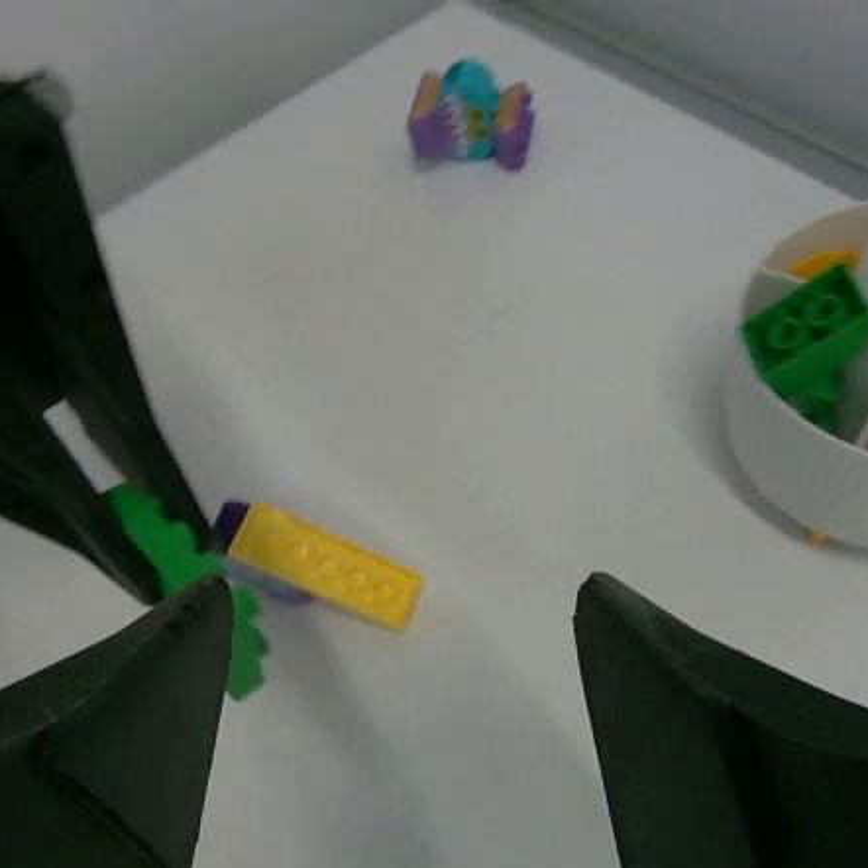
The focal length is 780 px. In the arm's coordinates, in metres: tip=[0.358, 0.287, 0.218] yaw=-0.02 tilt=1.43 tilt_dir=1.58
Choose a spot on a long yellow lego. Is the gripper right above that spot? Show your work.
Long yellow lego: at (293, 550)
Going straight down, the gripper lands at: (510, 813)
Offset right in the picture ≈ -0.097 m
Offset up in the picture ≈ 0.123 m
Picture right, in the arm's axes = (cos(yaw), sin(yaw)) = (cos(-0.02), sin(-0.02)) = (1.000, -0.020)
Picture up, in the arm's axes = (-sin(yaw), cos(yaw)) = (0.020, 1.000)
Move = offset right × picture right + offset up × picture up = -0.097 × (1.000, -0.020) + 0.123 × (0.020, 1.000) = (-0.095, 0.125) m
Target = tip + move = (0.358, 0.287) + (-0.095, 0.125) = (0.263, 0.412) m
Length of the move = √((-0.095)² + 0.125²) = 0.157 m
Lined up (within 0.02 m)? 0.157 ≥ 0.02, so no
